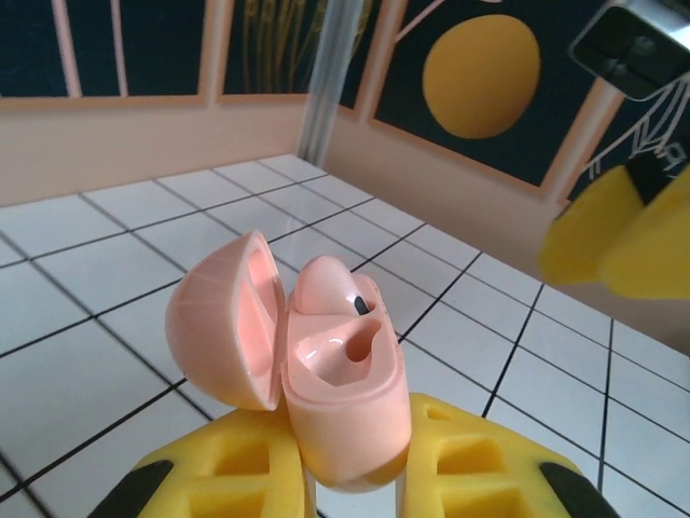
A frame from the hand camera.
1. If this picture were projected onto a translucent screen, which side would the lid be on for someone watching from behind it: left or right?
Right.
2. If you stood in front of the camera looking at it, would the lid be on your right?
Yes.
